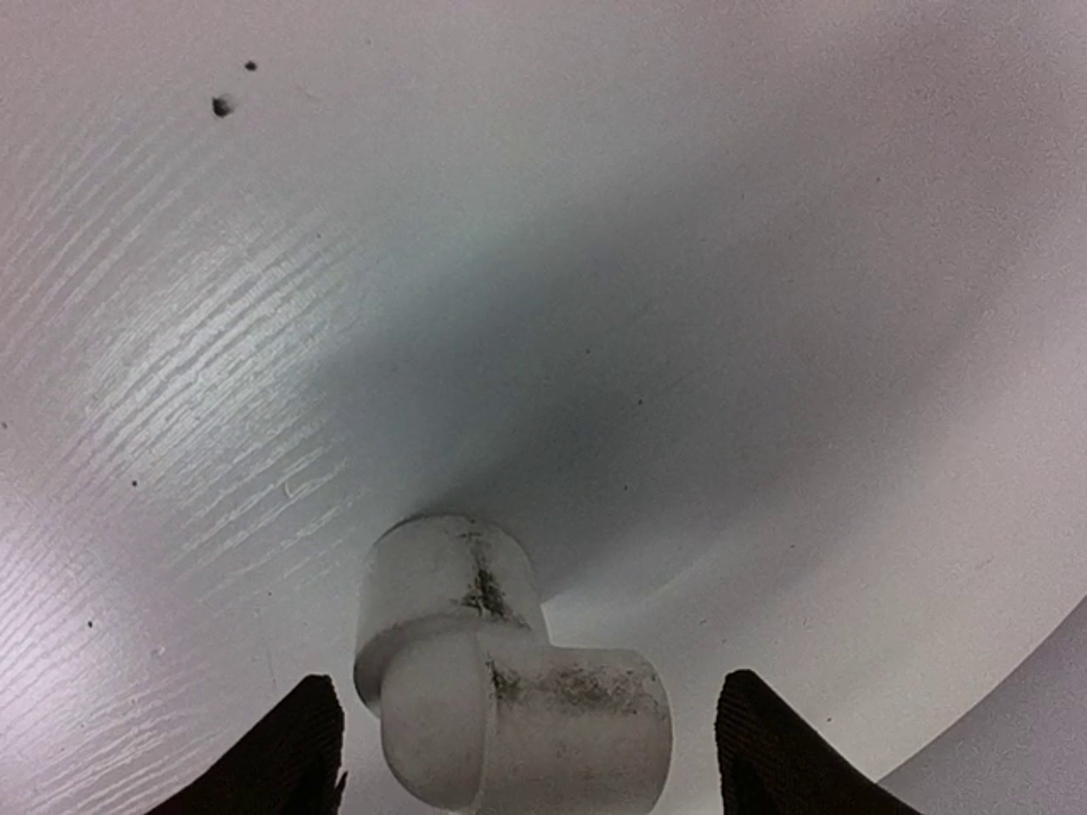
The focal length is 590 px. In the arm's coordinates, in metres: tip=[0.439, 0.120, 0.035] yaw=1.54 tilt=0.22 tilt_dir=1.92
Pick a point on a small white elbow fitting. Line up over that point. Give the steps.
Small white elbow fitting: pixel (510, 680)
Spot straight below the gripper: (544, 701)
Gap right in the picture ≈ -0.007 m
Gap up in the picture ≈ 0.016 m
Picture right, in the arm's axes = (cos(yaw), sin(yaw)) = (cos(1.54), sin(1.54)) = (0.031, 1.000)
Picture up, in the arm's axes = (-sin(yaw), cos(yaw)) = (-1.000, 0.031)
Move = gap right × picture right + gap up × picture up = -0.007 × (0.031, 1.000) + 0.016 × (-1.000, 0.031) = (-0.016, -0.007) m
New position = tip + move = (0.439, 0.120) + (-0.016, -0.007) = (0.423, 0.113) m
Length of the move = √((-0.016)² + (-0.007)²) = 0.017 m
Lined up to begin with (within 0.02 m)? 0.017 < 0.02, so yes
